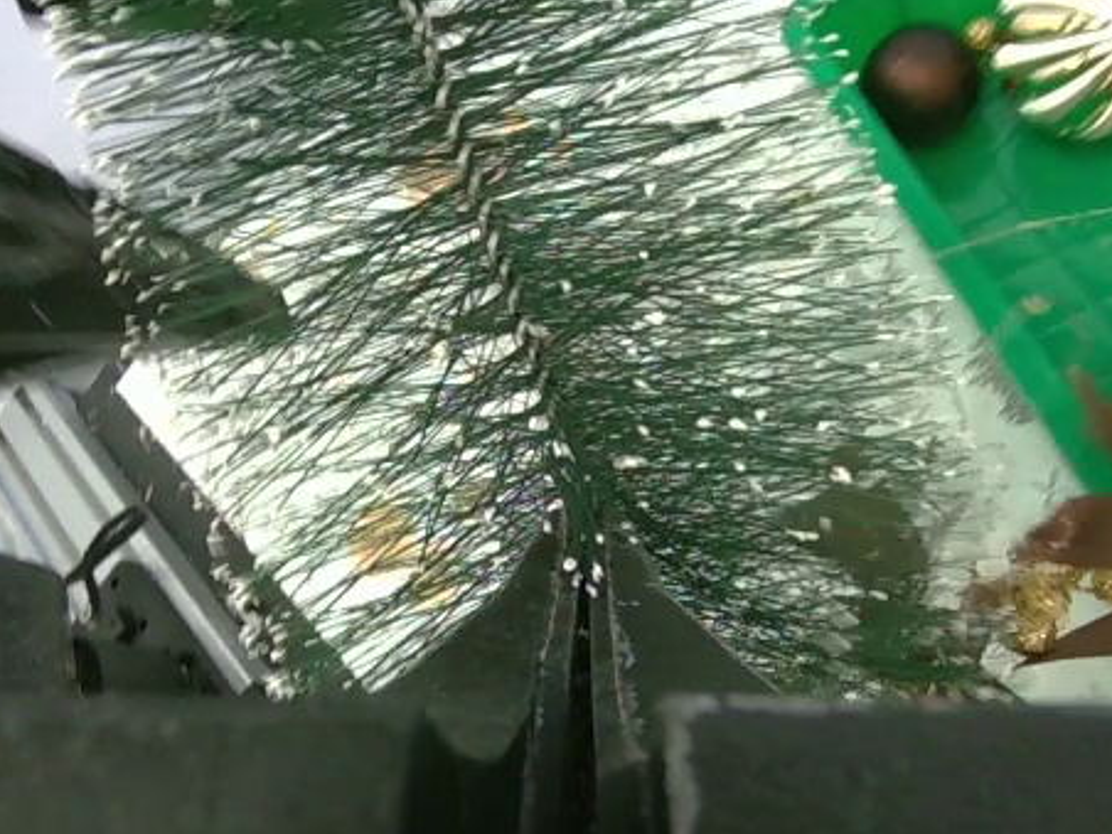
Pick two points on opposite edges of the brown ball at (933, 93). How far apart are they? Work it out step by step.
Actual size: about 4.6 cm
Opposite edges: (888, 36), (961, 127)
Size in the image = sqrt((961 - 888)^2 + (127 - 36)^2) = 117 px
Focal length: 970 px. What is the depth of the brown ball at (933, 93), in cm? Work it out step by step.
Distance from the camera = focal length * actual size / size in the image = 970 * 4.6 / 117 = 38.1 cm
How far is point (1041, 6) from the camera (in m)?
0.336
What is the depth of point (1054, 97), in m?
0.342
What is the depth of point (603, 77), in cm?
14.8
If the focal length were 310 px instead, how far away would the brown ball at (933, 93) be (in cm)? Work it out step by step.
Distance from the camera = focal length * actual size / size in the image = 310 * 4.6 / 117 = 12.2 cm
